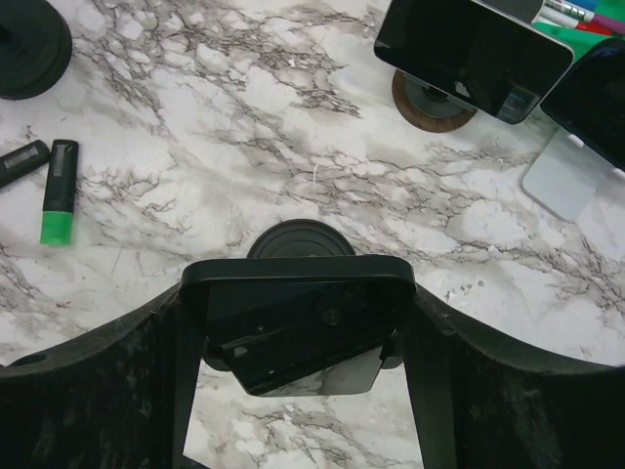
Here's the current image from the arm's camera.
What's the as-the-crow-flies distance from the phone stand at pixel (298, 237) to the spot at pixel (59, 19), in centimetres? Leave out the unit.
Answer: 33.0
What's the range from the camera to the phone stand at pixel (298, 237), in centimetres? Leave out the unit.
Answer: 37.6
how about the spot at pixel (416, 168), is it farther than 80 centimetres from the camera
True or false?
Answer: false
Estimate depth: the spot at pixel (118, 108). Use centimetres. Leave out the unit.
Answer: 39.1
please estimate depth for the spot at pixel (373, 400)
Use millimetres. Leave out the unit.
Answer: 371
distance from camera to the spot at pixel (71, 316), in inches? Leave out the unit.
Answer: 14.7
